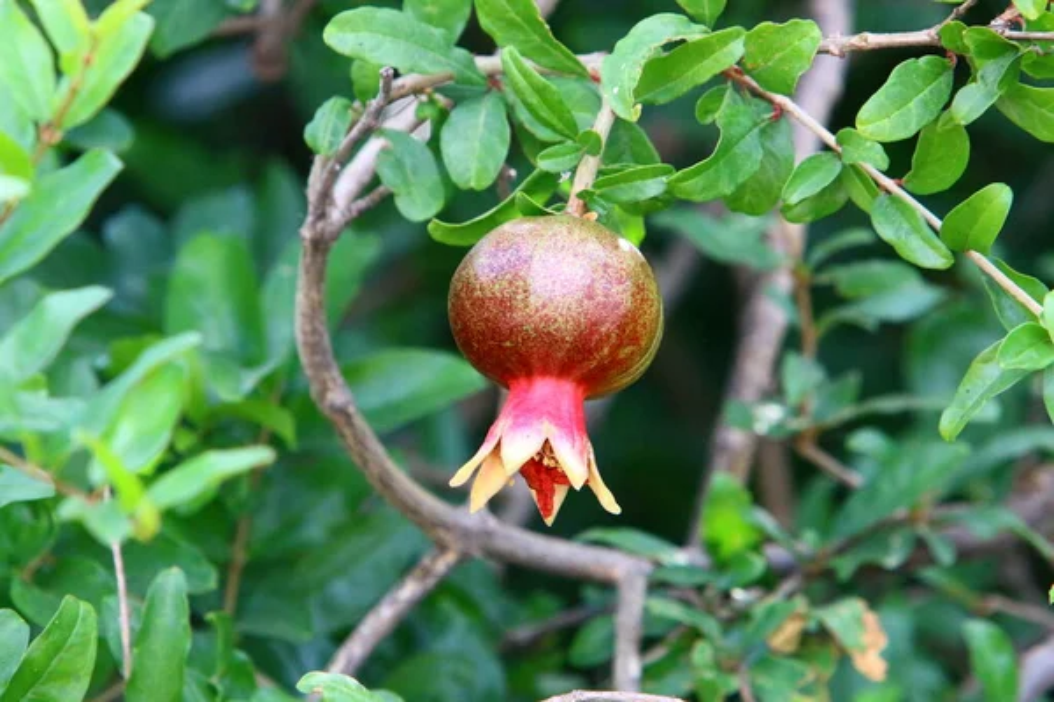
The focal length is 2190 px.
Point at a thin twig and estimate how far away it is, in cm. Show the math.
Pixel: (380, 458)
Opposite edges: (311, 169), (622, 680)
Span in the image = sqrt((622 - 311)**2 + (680 - 169)**2) = 598 px
True span ~ 14.5 cm
Distance from the camera = focal length * true span / span in the image = 2190 * 14.5 / 598 = 53.1 cm
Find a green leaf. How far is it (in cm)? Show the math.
Pixel: (399, 44)
Opposite edges: (329, 23), (485, 78)
Span in the image = sqrt((485 - 329)**2 + (78 - 23)**2) = 165 px
True span ~ 3.5 cm
Distance from the camera = focal length * true span / span in the image = 2190 * 3.5 / 165 = 46.5 cm
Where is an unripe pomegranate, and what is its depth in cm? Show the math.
Pixel: (552, 346)
Opposite edges: (545, 522), (570, 216)
Span in the image = sqrt((570 - 545)**2 + (522 - 216)**2) = 307 px
True span ~ 6.0 cm
Distance from the camera = focal length * true span / span in the image = 2190 * 6.0 / 307 = 42.8 cm
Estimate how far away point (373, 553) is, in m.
0.60
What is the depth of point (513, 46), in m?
0.46
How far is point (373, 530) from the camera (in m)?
0.61
